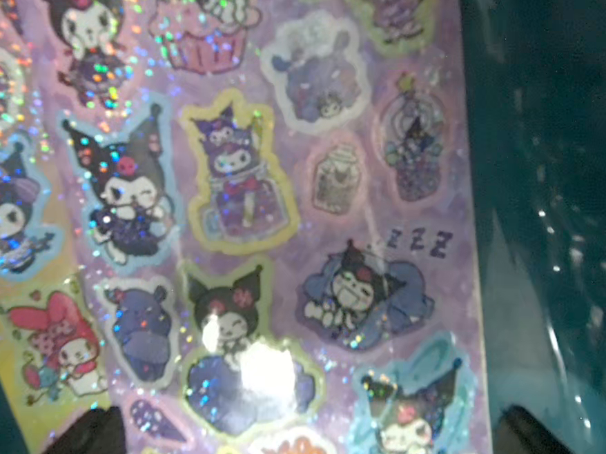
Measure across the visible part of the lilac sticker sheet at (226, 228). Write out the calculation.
Physical size ~ 8.4 cm
Edge pixels: (71, 239), (471, 211)
Size in the image = sqrt((471 - 71)**2 + (239 - 211)**2) = 401 px
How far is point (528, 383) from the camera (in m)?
0.10
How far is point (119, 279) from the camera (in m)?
0.10
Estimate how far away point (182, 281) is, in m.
0.10
